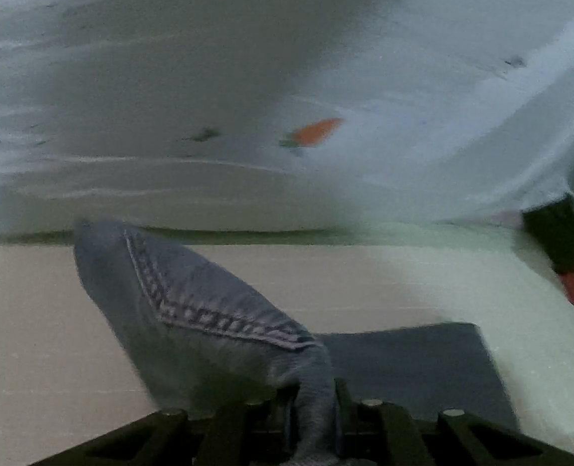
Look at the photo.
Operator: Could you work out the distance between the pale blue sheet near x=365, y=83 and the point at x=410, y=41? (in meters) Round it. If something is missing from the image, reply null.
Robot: A string stretched from the pale blue sheet near x=365, y=83 to the point at x=410, y=41 would measure 0.08 metres.
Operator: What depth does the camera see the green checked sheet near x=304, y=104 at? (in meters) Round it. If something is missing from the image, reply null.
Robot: null
